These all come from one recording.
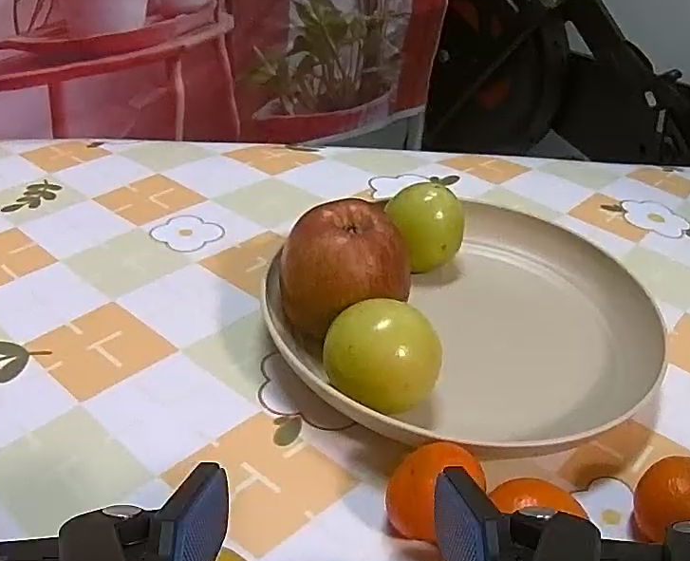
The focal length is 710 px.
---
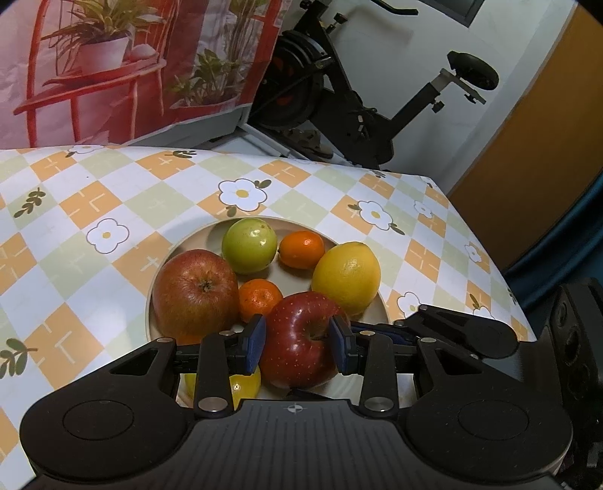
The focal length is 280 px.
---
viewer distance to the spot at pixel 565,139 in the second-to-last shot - 1422 mm
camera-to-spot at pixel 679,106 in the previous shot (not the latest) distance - 1106 mm
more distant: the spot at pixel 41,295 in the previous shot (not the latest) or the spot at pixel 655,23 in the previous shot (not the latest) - the spot at pixel 655,23 in the previous shot (not the latest)
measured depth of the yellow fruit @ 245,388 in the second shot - 142 mm
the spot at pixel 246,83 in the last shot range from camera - 986 mm
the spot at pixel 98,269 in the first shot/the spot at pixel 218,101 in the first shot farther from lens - the spot at pixel 218,101 in the first shot
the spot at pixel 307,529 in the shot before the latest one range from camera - 246 mm
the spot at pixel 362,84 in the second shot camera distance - 1163 mm
